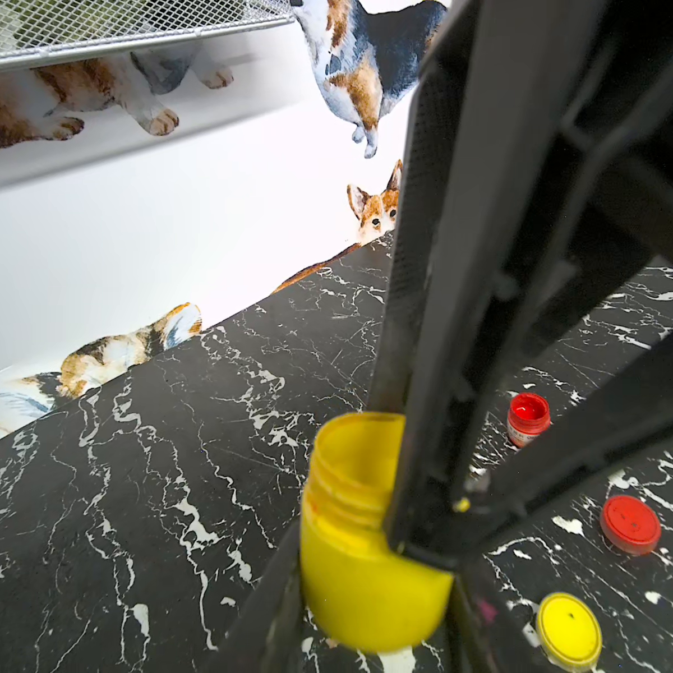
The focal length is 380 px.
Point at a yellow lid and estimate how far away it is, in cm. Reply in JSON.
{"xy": [566, 622], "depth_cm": 21.5}
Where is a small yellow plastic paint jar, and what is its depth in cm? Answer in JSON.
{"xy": [376, 597], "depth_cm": 7.1}
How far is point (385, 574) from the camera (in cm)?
7.0
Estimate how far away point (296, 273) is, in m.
0.68
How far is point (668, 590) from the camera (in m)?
0.23
